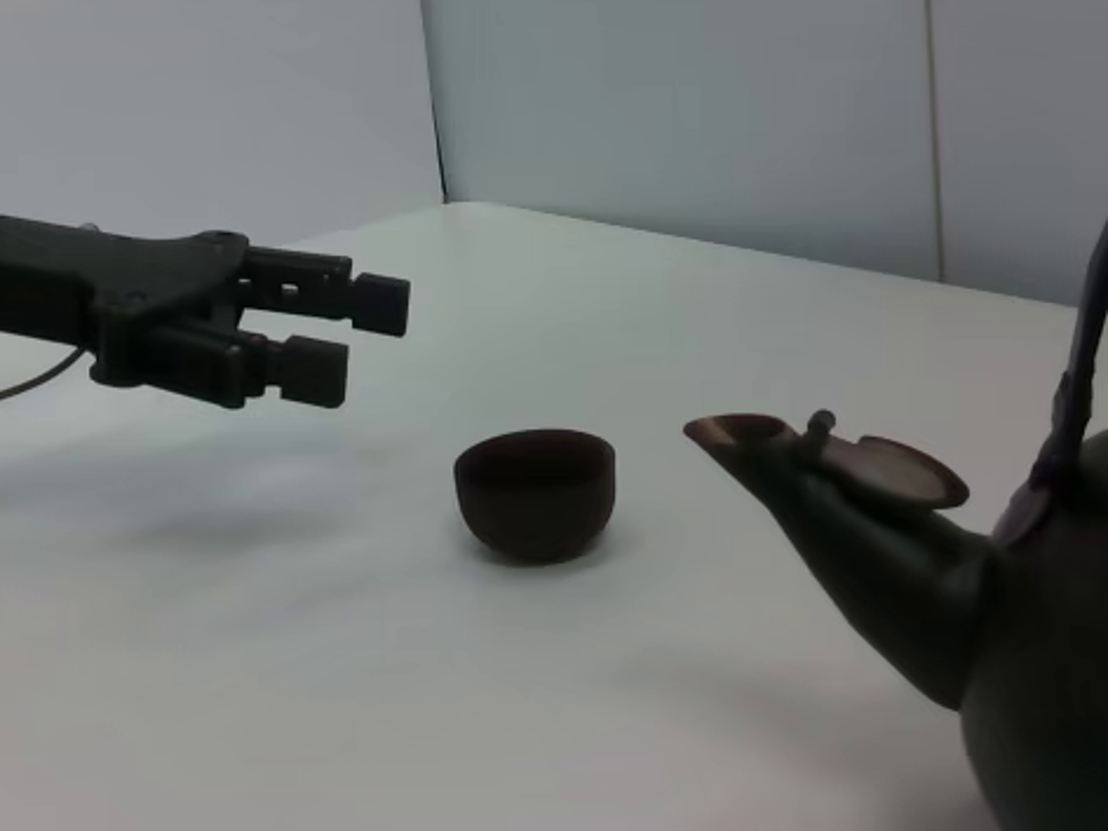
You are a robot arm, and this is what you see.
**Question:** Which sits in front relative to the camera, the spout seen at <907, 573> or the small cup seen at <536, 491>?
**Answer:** The spout

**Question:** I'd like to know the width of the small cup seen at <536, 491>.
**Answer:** 48 mm

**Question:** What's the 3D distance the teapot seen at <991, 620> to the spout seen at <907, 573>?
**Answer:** 17 mm

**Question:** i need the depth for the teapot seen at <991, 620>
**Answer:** 251 mm

